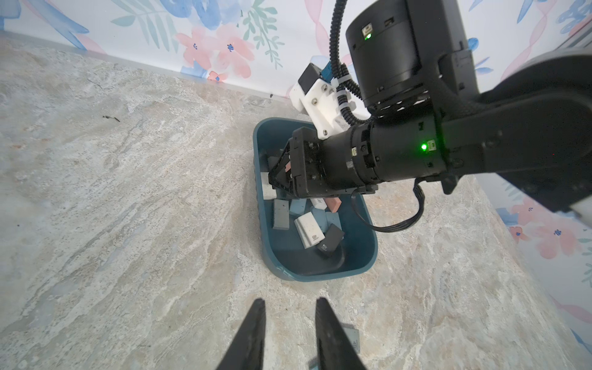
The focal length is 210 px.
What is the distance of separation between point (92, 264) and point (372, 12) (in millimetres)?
346

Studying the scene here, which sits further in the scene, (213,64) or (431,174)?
(213,64)

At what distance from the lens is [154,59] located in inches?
16.36

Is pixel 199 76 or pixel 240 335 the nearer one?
pixel 240 335

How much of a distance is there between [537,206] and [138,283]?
858 millimetres

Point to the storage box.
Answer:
(320, 276)

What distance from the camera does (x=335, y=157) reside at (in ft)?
0.681

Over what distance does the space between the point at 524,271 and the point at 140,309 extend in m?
0.736

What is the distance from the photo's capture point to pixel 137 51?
15.79 inches

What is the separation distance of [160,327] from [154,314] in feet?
0.047

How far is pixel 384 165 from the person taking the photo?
0.569 ft

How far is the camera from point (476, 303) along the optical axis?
0.380m

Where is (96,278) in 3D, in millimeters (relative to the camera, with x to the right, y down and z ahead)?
(-212, 92, 225)

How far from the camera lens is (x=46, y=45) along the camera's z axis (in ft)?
1.150

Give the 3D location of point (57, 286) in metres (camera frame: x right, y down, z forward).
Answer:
(-0.240, 0.094, 0.212)

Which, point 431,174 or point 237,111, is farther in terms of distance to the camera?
point 237,111

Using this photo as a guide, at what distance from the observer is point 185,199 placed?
11.67 inches

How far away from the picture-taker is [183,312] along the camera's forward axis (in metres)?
0.235
